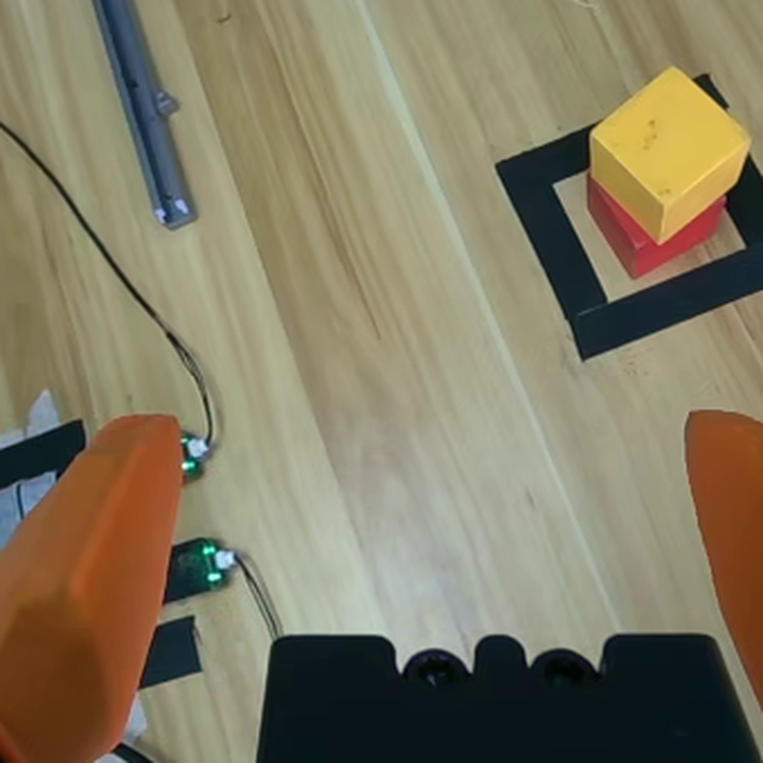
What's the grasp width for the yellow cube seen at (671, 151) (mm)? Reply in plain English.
It measures about 48 mm.
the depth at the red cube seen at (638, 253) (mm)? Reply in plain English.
Estimated at 354 mm.
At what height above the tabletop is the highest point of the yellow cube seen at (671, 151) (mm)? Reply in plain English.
It reaches 81 mm.
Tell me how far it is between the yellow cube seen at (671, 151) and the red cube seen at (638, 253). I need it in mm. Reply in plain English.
About 54 mm.
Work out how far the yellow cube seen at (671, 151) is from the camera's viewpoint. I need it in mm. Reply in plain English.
It's about 307 mm away.
